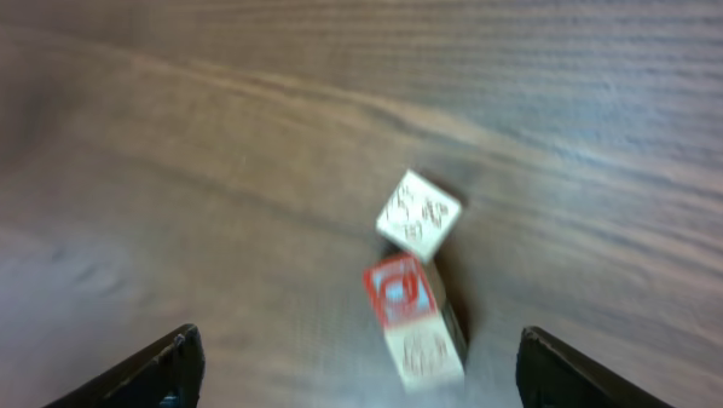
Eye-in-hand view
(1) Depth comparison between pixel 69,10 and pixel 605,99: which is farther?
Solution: pixel 69,10
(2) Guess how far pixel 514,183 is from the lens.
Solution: 19.4 cm
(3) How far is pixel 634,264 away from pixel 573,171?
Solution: 5.0 cm
